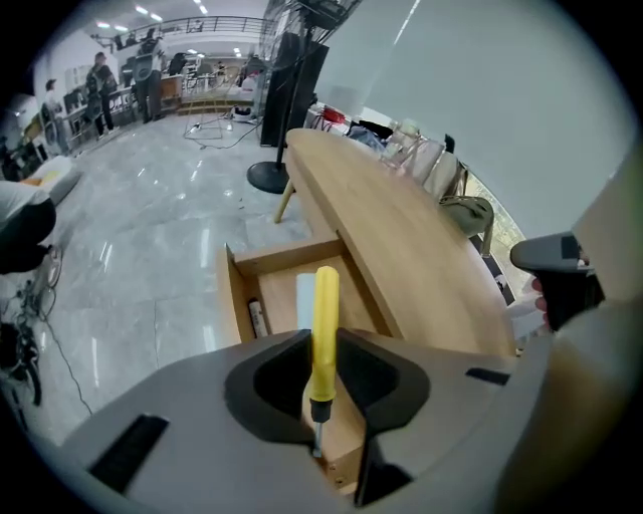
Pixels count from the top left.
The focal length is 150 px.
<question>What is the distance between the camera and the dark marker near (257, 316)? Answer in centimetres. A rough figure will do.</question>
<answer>about 20cm</answer>
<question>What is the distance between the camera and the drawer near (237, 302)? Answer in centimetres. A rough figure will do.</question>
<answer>about 16cm</answer>
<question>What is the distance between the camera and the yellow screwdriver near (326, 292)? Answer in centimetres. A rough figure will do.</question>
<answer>about 11cm</answer>
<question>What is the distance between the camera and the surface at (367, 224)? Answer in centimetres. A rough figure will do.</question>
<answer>about 22cm</answer>
